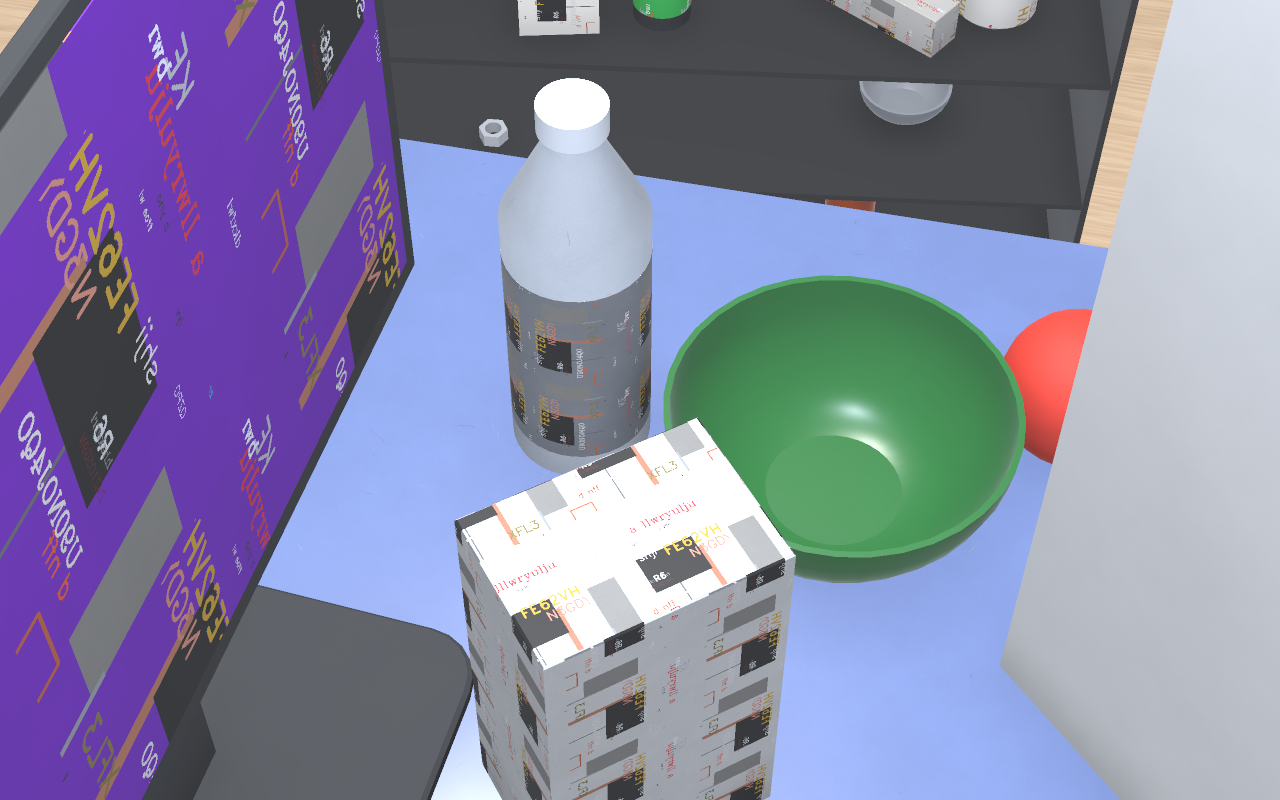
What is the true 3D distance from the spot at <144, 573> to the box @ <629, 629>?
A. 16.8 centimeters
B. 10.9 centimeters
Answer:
A
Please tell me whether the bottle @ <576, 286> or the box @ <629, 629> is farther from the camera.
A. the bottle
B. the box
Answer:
A
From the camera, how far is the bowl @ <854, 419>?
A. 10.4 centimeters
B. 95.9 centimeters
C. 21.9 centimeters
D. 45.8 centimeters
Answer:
B
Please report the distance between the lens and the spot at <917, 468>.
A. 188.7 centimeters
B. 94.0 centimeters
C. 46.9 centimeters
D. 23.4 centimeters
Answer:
B
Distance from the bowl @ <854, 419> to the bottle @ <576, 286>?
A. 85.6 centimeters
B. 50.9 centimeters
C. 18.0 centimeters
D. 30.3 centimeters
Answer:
C
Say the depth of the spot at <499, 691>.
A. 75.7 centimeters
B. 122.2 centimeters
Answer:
A
